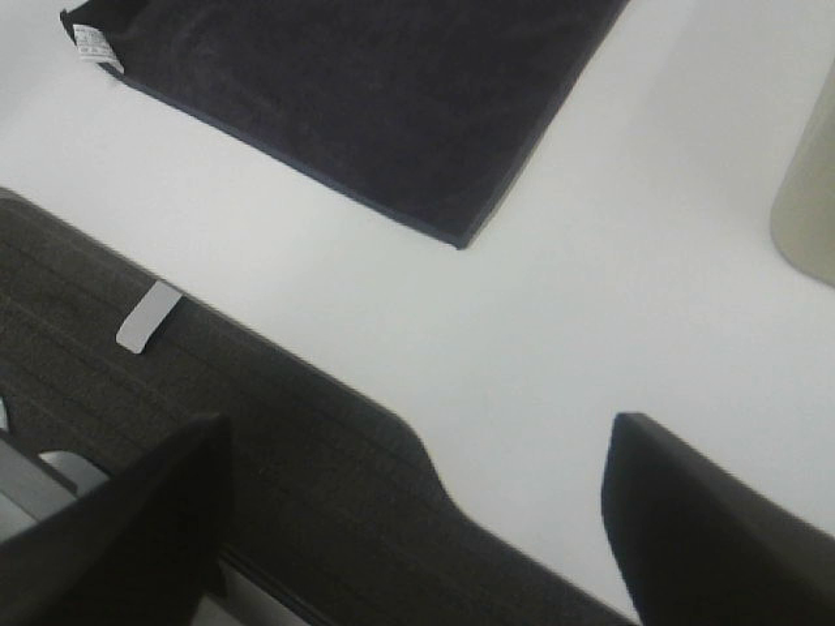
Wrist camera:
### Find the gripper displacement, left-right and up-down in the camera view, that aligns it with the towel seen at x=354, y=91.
left 3.5 cm, up 4.1 cm

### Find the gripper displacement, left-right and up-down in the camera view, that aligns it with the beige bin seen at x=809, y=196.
right 19.6 cm, up 0.0 cm

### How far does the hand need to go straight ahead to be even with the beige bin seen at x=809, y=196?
around 21.2 cm

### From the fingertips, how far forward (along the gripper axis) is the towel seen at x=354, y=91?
around 34.9 cm

